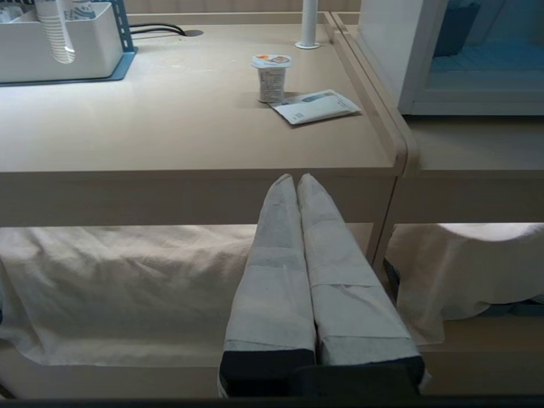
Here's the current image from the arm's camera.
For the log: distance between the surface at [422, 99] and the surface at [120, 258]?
Approx. 25.2 in.
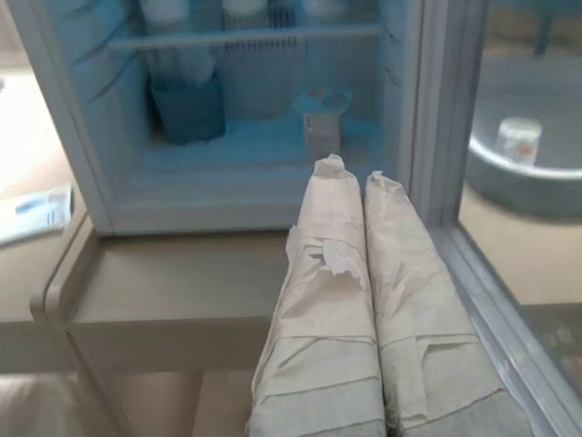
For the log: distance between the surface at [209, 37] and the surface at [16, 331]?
Approx. 14.2 in.
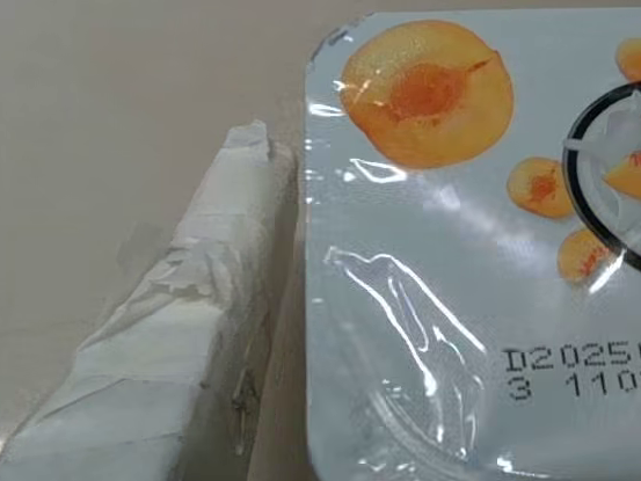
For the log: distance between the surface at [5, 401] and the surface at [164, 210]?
Approx. 1.8 in.
